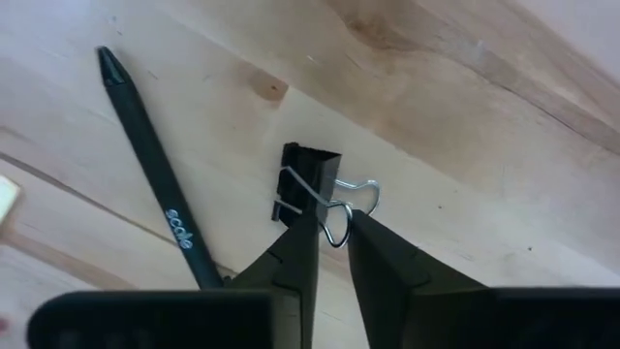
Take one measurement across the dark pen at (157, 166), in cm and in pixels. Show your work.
Actual size ~ 1.0 cm
Edges: (144, 173), (168, 162)
Apparent size = sqrt((168 - 144)**2 + (173 - 162)**2) = 26 px
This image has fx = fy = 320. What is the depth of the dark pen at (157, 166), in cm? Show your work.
Distance = focal length * actual size / apparent size = 320 * 1.0 / 26 = 12.3 cm
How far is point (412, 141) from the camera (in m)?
0.116
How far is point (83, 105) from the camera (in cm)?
12.0
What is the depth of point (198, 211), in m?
0.134
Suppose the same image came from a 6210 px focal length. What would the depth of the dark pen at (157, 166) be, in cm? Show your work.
Distance = focal length * actual size / apparent size = 6210 * 1.0 / 26 = 238.8 cm
